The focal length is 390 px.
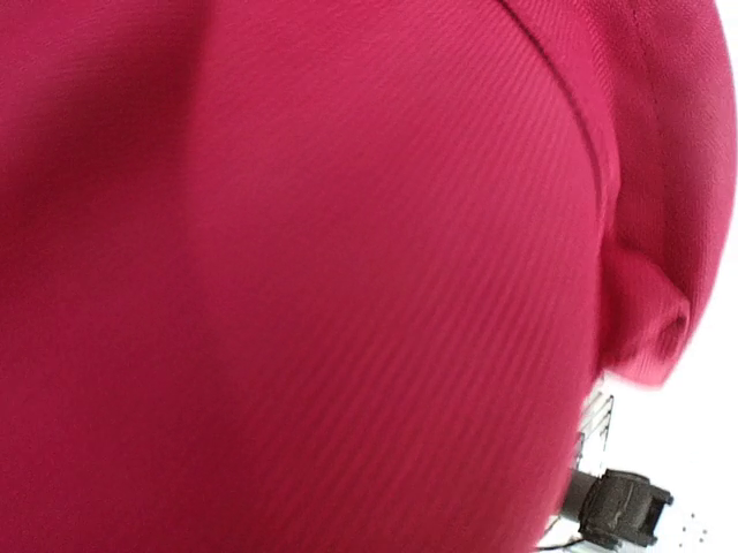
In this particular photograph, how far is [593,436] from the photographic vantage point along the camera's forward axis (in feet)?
1.59

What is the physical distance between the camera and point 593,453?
48.7cm

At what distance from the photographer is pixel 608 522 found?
289mm

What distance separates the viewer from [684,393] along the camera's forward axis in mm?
390

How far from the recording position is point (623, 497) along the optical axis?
298mm
